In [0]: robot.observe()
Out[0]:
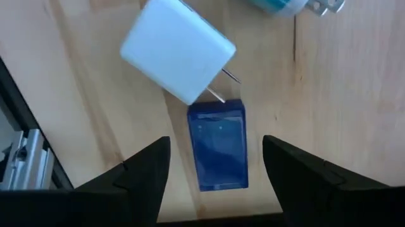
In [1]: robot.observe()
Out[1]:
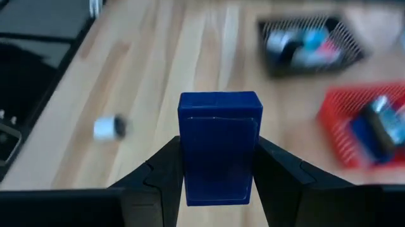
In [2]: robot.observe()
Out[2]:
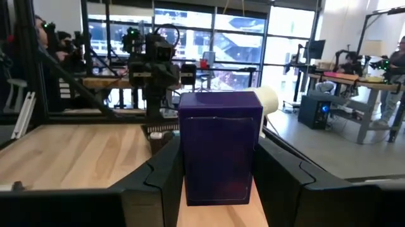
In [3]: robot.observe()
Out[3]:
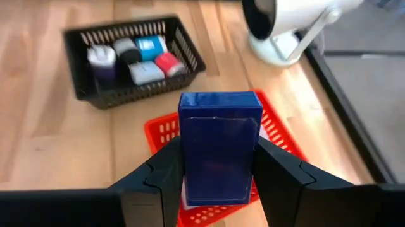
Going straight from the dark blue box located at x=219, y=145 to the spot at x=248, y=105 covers 2 cm.
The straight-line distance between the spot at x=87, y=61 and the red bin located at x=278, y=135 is 27 cm.
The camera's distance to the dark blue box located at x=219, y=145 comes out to 9 cm.
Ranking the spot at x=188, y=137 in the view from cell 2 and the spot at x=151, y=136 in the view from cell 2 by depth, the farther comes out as the spot at x=151, y=136 in the view from cell 2.
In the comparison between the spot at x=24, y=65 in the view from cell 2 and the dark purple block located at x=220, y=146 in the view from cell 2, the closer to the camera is the dark purple block located at x=220, y=146 in the view from cell 2.
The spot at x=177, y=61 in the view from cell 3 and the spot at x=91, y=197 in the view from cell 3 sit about 27 cm from each other.
